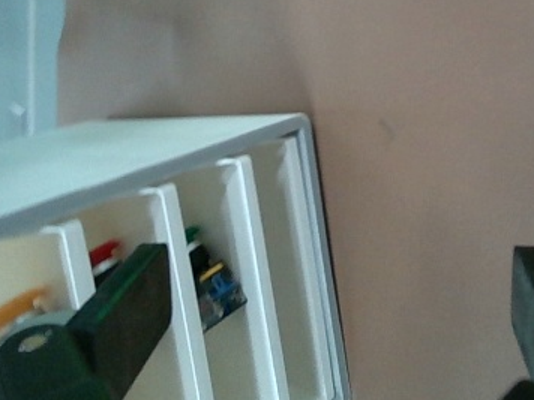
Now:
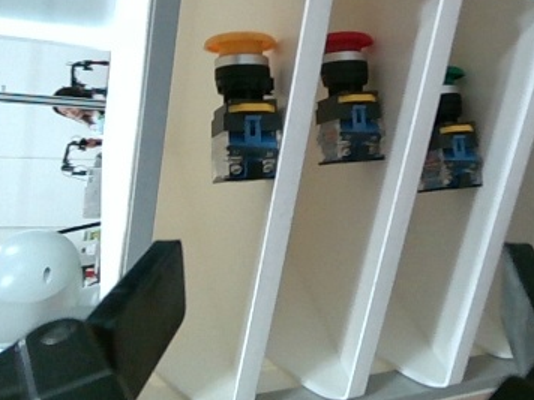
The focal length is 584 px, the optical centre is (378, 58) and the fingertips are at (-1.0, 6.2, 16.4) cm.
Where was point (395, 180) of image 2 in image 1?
[184, 337]
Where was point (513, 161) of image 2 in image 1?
[259, 273]
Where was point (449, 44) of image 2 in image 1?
[180, 225]
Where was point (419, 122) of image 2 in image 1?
[182, 285]
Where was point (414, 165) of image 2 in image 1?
[193, 317]
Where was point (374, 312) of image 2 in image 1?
out of view
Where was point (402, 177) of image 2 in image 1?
[188, 331]
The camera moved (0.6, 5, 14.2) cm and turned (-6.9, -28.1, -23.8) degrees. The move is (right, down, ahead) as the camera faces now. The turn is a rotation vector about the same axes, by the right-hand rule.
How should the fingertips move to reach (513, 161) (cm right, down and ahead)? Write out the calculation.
In image 1: (259, 273)
Lens distortion: small, but there's too little parallax to triangulate reliably
Estimated depth: about 33.2 cm
Right of the camera = (x - centre x) * depth / focal length = (513 - 378) * 33.2 / 584 = 7.7 cm
Down from the camera = (y - centre y) * depth / focal length = (161 - 58) * 33.2 / 584 = 5.9 cm
Offset = (right, down, depth) - fingertips = (7.7, 5.9, 33.2) - (-1.0, 6.2, 16.4) = (8.7, -0.3, 16.8) cm
Between the fingers? no
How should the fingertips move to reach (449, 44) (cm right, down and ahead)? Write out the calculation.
In image 1: (180, 225)
Lens distortion: small
With the camera's turn undone = (180, 225) rotated by (6.9, 28.1, 23.8) degrees = (435, 115)
Shift in y = 115 - 44 = 71 px
Pixels from centre = 115 - 58 = 57 px
Depth = (focal length * move down - pixels from centre * move ahead) / shift = (584 * 5 - 57 * 14.2) / 71 = (2920 - 809.4) / 71 = 2110.6 / 71 = 29.7 cm
Right of the camera = (x - centre x) * depth / focal length = (449 - 378) * 29.7 / 584 = 3.6 cm
Down from the camera = (y - centre y) * depth / focal length = (44 - 58) * 29.7 / 584 = -0.7 cm
Offset = (right, down, depth) - fingertips = (3.6, -0.7, 29.7) - (-1.0, 6.2, 16.4) = (4.6, -6.9, 13.3) cm
Between the fingers? no
